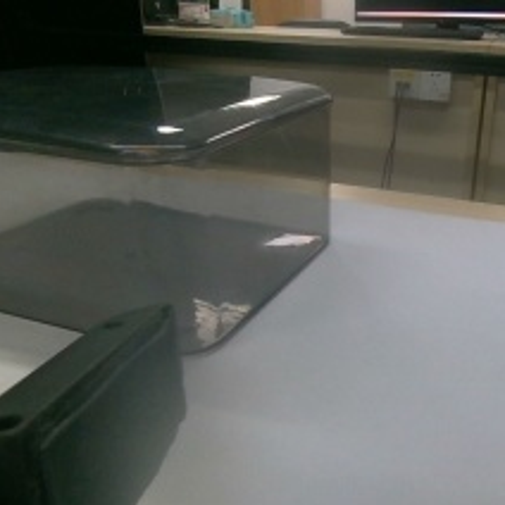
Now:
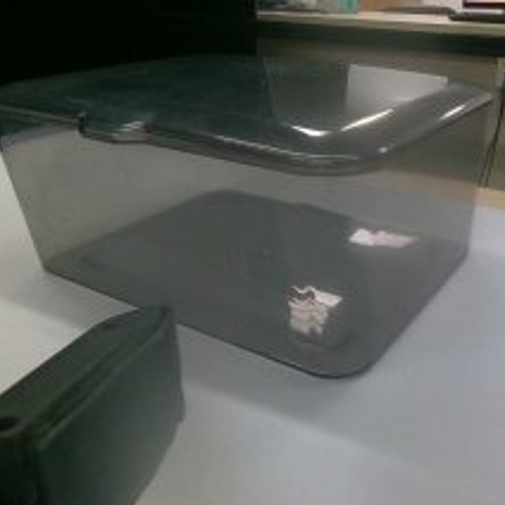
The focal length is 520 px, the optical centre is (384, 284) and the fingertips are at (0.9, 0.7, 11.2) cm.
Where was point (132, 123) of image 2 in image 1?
out of view
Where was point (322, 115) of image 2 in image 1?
[155, 112]
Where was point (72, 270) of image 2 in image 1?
out of view
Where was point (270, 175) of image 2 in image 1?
[98, 169]
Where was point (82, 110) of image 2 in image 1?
out of view
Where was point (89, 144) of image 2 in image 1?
out of view
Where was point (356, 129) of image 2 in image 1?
[185, 123]
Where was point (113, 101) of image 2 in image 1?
out of view
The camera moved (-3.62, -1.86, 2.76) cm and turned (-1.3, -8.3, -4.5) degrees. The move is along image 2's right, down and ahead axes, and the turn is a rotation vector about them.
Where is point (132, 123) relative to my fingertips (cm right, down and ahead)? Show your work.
Same point in image 1: out of view, so can't triangulate
Estimated depth ≈ 21.2 cm
Right of the camera = (x - centre x) * depth / focal length = (132 - 384) * 21.2 / 520 = -10.3 cm
Down from the camera = (y - centre y) * depth / focal length = (123 - 284) * 21.2 / 520 = -6.6 cm
Offset = (right, down, depth) - fingertips = (-10.3, -6.6, 21.2) - (0.9, 0.7, 11.2) = (-11.2, -7.3, 10.0) cm
Between the fingers? no
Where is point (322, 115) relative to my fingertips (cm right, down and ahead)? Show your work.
Same point in image 1: (155, 112)
Lens distortion: small
With the camera's turn undone = (155, 112) rotated by (1.3, 8.3, 4.5) degrees = (252, 94)
Parallax in x = 252 - 322 = -70 px
Pixels from centre = 252 - 384 = -132 px
Depth = (focal length * move right - pixels from centre * move ahead) / parallax = (520 * (-3.62) - (-132) * 2.76) / (-70) = (-1882.4 - (-364.32)) / (-70) = -1518.08 / (-70) = 21.7 cm
Right of the camera = (x - centre x) * depth / focal length = (322 - 384) * 21.7 / 520 = -2.6 cm
Down from the camera = (y - centre y) * depth / focal length = (115 - 284) * 21.7 / 520 = -7.1 cm
Offset = (right, down, depth) - fingertips = (-2.6, -7.1, 21.7) - (0.9, 0.7, 11.2) = (-3.5, -7.8, 10.5) cm
Between the fingers? no
